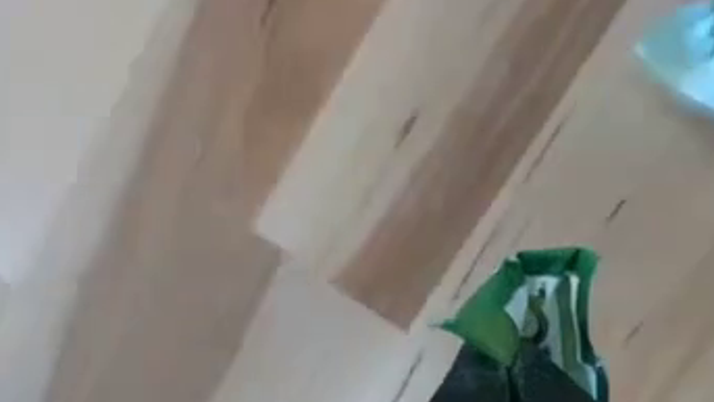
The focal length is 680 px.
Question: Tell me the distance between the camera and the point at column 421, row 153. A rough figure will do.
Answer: approximately 0.15m

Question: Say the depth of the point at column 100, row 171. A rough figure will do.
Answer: approximately 0.17m

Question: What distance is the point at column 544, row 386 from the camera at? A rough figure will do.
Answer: approximately 0.09m

